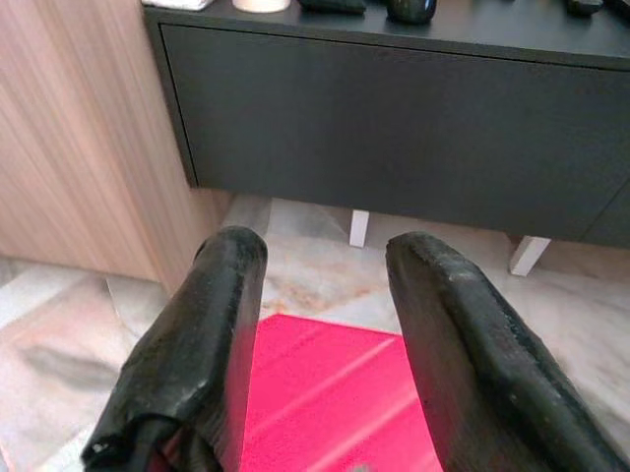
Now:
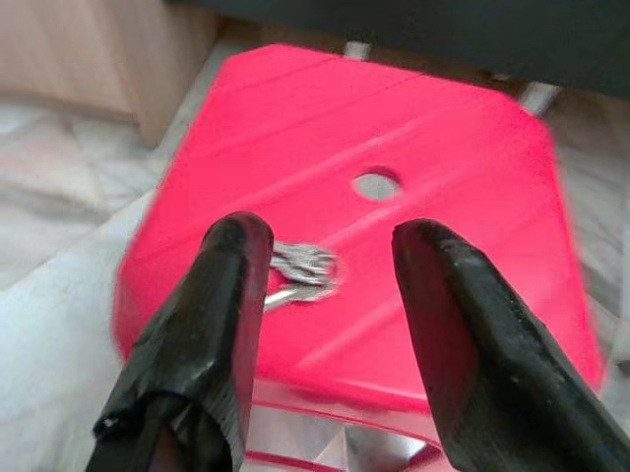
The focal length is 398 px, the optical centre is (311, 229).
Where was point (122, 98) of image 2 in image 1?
[151, 271]
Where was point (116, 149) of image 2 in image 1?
[145, 309]
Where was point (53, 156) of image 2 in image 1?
[89, 319]
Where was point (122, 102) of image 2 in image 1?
[151, 273]
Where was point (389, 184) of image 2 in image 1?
out of view
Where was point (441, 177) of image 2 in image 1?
out of view
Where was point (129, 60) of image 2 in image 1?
[157, 245]
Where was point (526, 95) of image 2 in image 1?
[528, 237]
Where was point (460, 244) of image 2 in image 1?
on the gripper
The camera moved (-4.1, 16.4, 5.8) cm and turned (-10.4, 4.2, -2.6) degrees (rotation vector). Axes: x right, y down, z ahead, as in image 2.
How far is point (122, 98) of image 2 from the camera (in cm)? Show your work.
Match in image 1: (151, 271)
Lens distortion: small
Without the rotation = (151, 271) rotated by (10.4, -4.2, 2.6) degrees = (116, 190)
Parallax in y = 190 - 98 = 92 px
Pixels from centre = 190 - 229 = -39 px
Depth = (focal length × move down - pixels from centre × move ahead) / parallax = (398 × 16.4 - (-39) × 5.8) / 92 = (6527.2 - (-226.2)) / 92 = 6753.4 / 92 = 73.4 cm
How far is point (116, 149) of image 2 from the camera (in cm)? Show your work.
Match in image 1: (145, 309)
Lens distortion: small
Without the rotation = (145, 309) rotated by (10.4, -4.2, 2.6) degrees = (111, 229)
Parallax in y = 229 - 149 = 80 px
Pixels from centre = 229 - 229 = 0 px
Depth = (focal length × move down - pixels from centre × move ahead) / parallax = (398 × 16.4 - 0 × 5.8) / 80 = (6527.2 - 0) / 80 = 6527.2 / 80 = 81.6 cm
